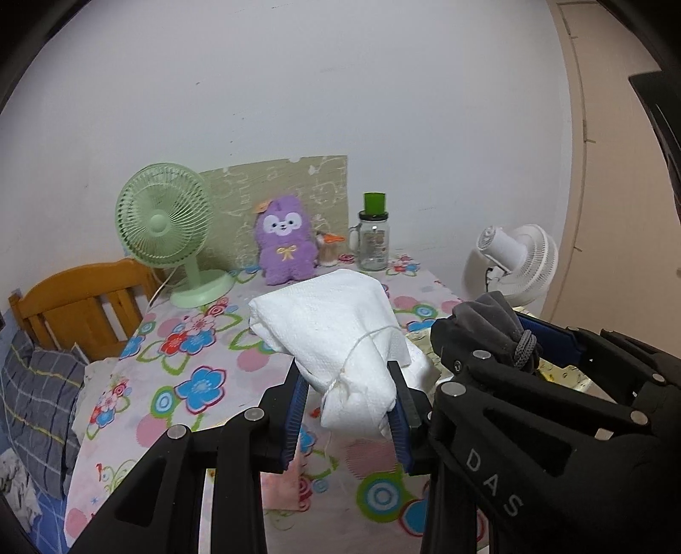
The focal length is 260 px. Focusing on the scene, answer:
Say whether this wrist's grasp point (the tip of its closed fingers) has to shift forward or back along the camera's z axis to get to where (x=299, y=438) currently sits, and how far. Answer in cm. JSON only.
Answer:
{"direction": "forward", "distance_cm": 13.7}

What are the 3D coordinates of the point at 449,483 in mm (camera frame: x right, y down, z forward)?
(26, 45, 48)

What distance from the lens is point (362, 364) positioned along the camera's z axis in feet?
0.304

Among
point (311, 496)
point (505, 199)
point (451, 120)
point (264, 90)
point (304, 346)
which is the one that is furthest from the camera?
point (505, 199)

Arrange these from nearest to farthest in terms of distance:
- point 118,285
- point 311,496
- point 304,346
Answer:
point 304,346 → point 311,496 → point 118,285

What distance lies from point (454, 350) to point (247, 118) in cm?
69.3

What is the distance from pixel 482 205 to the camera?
2.588 feet

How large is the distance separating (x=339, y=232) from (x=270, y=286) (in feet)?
0.859

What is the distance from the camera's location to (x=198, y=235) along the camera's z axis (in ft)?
1.471

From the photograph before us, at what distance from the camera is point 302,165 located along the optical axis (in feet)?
2.024

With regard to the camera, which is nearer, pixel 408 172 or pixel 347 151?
pixel 347 151

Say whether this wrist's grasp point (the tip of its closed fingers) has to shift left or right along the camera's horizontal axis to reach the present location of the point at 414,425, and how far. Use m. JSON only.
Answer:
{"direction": "right", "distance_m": 0.021}

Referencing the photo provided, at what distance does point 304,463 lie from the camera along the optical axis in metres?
0.240

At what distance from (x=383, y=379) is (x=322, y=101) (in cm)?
70.3

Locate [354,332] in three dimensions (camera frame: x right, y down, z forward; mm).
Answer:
(4, 13, 101)

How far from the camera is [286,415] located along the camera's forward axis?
7.6cm

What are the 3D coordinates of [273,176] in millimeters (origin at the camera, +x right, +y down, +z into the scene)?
(-181, -315, 611)

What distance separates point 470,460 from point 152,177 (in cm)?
54.8

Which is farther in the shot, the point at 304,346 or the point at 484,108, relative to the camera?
the point at 484,108

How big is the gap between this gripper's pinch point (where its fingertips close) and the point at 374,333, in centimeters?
3.3

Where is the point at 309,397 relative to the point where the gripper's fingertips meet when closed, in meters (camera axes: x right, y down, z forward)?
(-0.044, 0.095, 0.191)

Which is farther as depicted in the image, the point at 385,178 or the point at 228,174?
the point at 385,178

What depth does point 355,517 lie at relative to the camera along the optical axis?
18.4cm

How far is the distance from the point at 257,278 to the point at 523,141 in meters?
1.065

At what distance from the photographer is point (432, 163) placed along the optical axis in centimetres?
68.5

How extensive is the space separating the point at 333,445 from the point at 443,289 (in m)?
0.420

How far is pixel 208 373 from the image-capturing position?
14.02 inches
